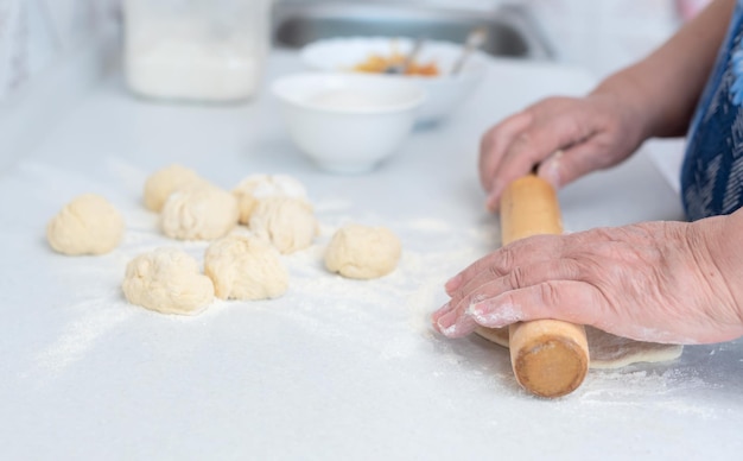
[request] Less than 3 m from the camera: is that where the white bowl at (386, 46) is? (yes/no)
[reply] yes
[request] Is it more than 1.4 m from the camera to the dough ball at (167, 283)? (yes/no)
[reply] no
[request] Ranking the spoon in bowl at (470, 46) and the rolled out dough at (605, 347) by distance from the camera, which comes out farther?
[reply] the spoon in bowl
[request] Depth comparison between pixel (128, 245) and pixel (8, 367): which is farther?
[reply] pixel (128, 245)
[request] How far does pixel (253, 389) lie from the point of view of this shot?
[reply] 0.942 m
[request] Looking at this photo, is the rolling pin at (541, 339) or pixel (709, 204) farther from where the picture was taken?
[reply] pixel (709, 204)
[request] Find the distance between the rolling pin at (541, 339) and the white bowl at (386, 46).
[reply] 0.779 m
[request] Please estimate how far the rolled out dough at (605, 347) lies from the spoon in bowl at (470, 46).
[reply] 0.635 m
